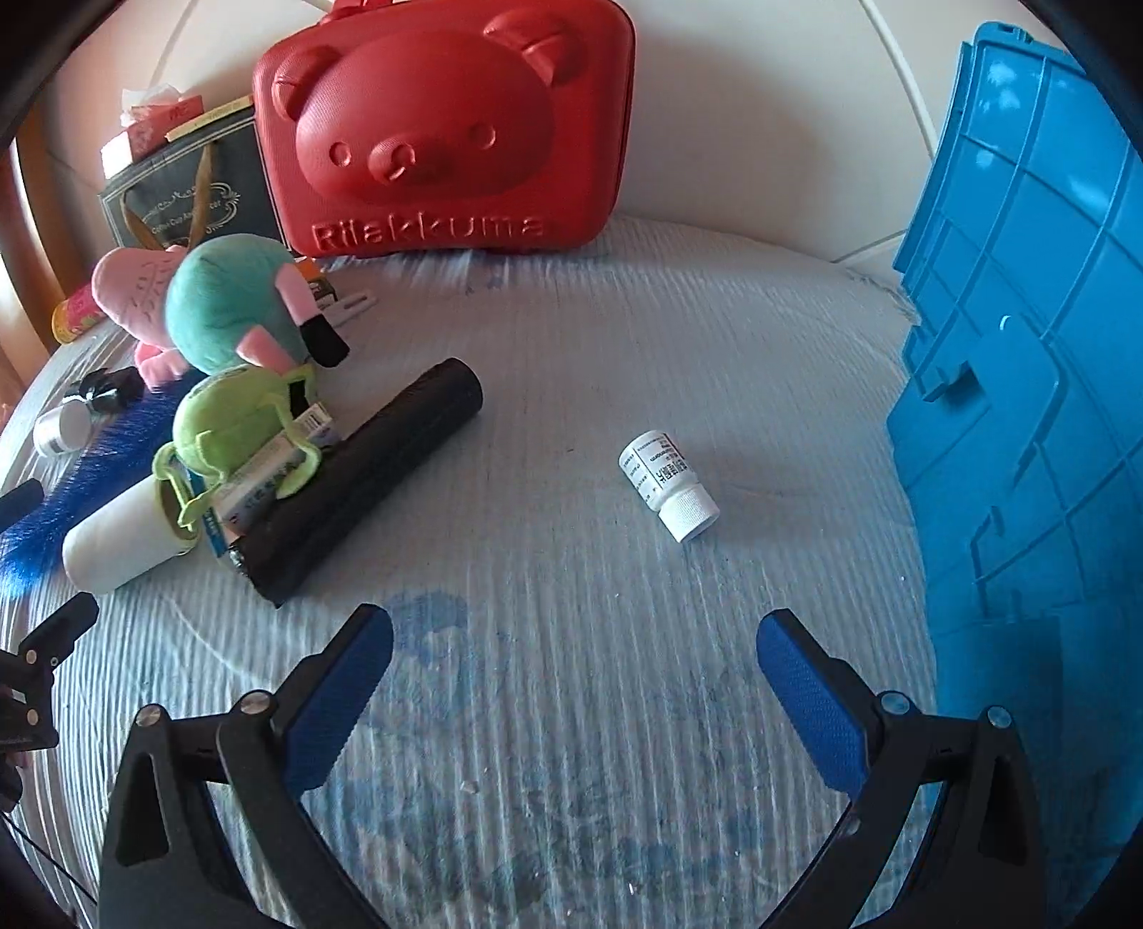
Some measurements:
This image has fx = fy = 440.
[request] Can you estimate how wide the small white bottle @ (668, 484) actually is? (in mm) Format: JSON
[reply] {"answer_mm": 27}
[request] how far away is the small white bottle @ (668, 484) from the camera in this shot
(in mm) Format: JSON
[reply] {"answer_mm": 196}
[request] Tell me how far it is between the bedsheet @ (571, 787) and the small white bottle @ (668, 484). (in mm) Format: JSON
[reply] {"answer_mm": 137}
